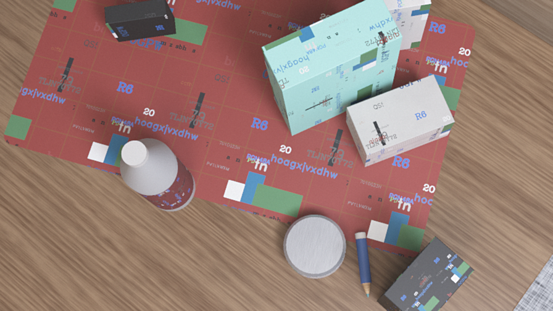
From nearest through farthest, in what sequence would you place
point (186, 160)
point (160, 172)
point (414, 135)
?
point (160, 172) → point (414, 135) → point (186, 160)

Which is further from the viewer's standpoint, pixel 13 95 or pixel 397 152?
pixel 13 95

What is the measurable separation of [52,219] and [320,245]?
15.38 inches

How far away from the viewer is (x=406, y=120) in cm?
105.1

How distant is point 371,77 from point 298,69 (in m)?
0.142

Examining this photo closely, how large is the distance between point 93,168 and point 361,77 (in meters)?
0.418

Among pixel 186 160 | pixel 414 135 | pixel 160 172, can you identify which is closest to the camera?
pixel 160 172

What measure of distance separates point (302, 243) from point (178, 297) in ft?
0.633

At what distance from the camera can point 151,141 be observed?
976 millimetres

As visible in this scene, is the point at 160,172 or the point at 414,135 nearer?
the point at 160,172

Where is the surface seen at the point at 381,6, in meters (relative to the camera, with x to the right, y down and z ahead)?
(0.127, -0.180, 0.944)

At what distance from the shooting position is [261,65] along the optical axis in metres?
1.162

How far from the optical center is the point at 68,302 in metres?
1.103

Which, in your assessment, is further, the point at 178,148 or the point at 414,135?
the point at 178,148

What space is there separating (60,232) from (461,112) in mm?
601

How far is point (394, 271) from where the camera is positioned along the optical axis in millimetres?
1079

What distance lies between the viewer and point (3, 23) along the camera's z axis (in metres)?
1.210

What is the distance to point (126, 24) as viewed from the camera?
1128 millimetres

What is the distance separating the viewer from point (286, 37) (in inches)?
37.16

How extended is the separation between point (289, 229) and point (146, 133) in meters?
0.261

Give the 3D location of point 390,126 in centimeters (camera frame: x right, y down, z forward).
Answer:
(15.3, -3.9, 105.0)

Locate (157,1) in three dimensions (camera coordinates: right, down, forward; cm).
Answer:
(-17.0, -22.0, 112.1)

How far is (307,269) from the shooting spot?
41.47 inches
